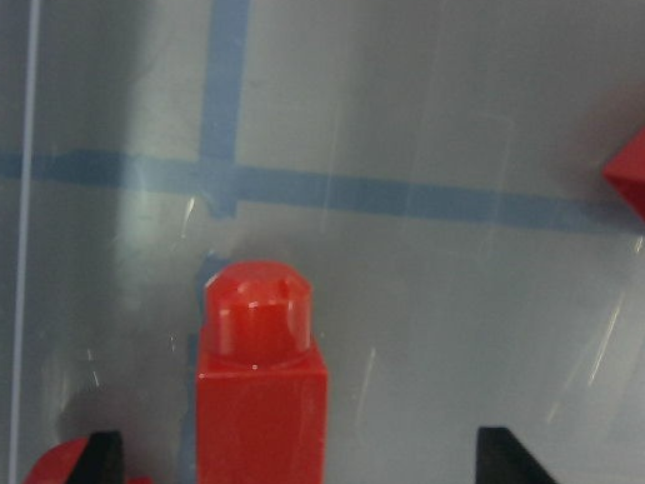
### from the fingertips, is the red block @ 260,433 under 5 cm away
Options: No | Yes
Yes

